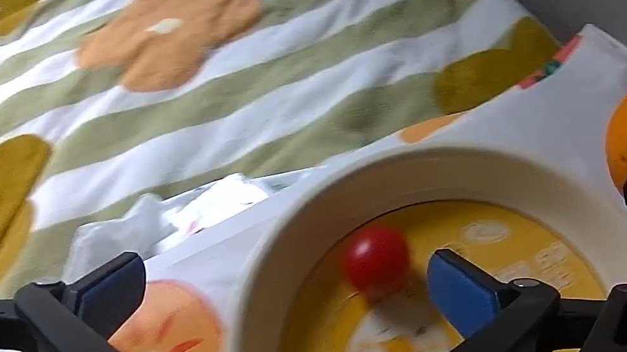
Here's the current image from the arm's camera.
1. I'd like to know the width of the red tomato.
approximately 3.0 cm
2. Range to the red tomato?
approximately 20.1 cm
